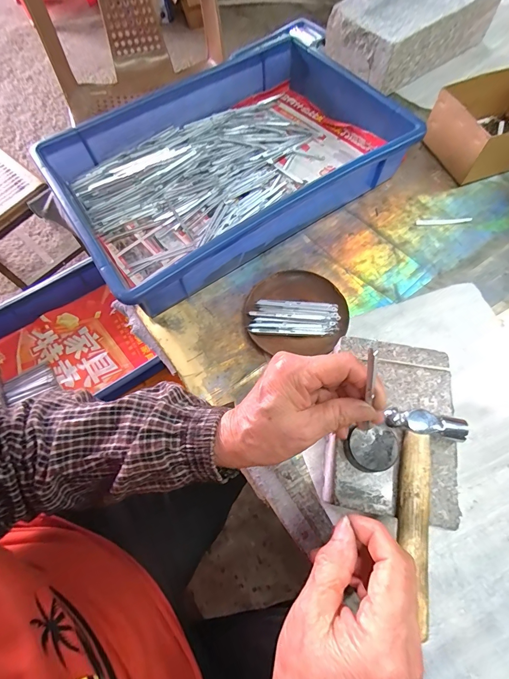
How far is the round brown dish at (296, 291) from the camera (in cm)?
39.3
